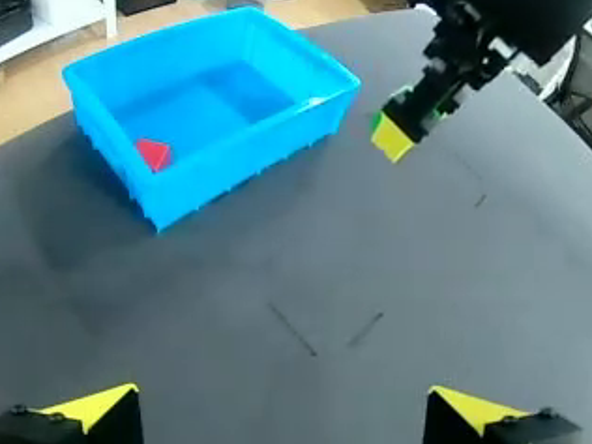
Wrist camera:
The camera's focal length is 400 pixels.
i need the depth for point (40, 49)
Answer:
The depth is 56.1 in.
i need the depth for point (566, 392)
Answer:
The depth is 11.9 in.
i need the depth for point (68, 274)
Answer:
The depth is 10.3 in.
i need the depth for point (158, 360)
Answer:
The depth is 9.7 in.
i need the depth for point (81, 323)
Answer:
The depth is 9.7 in.
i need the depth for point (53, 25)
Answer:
The depth is 51.6 in.
